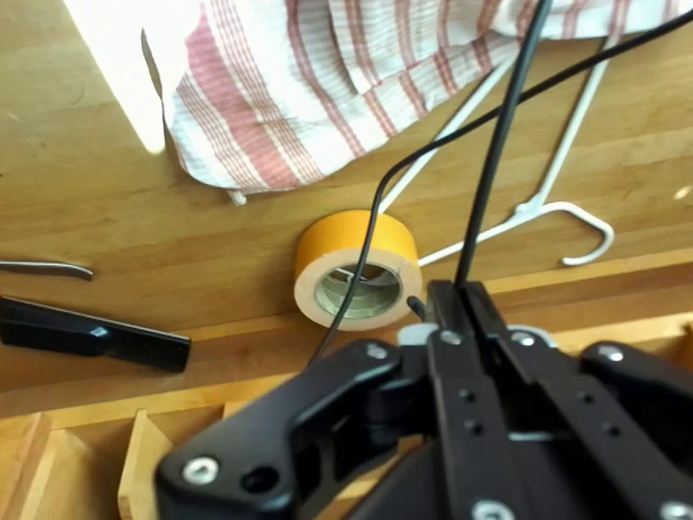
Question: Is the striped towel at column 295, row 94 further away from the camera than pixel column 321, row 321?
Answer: No.

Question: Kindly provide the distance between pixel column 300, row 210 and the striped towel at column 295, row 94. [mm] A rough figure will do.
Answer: The 3D distance between pixel column 300, row 210 and the striped towel at column 295, row 94 comes to 141mm.

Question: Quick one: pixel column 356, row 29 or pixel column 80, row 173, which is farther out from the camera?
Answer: Of pixel column 80, row 173 and pixel column 356, row 29, the more distant from the viewpoint is pixel column 80, row 173.

